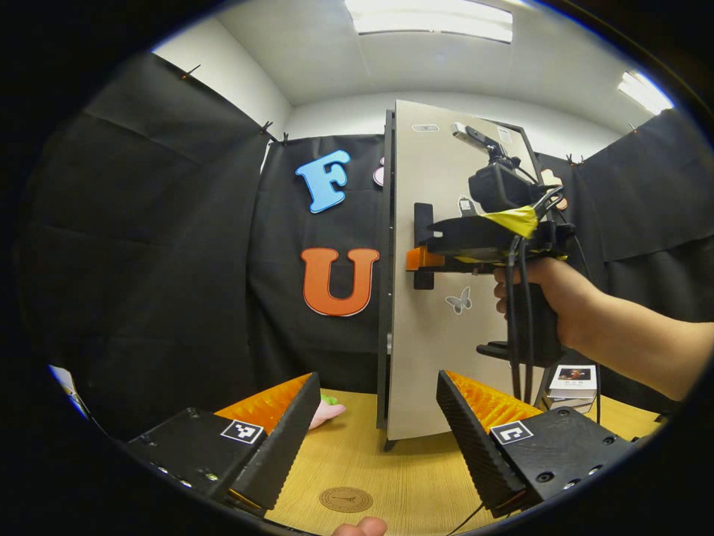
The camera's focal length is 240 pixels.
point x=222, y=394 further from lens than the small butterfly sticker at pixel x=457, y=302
Yep

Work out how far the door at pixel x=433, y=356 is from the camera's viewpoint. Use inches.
14.7

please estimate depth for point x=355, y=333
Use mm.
842

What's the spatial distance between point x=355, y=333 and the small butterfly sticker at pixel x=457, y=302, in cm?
53.1

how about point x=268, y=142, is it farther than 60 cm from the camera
Yep

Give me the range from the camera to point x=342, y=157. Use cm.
101.5

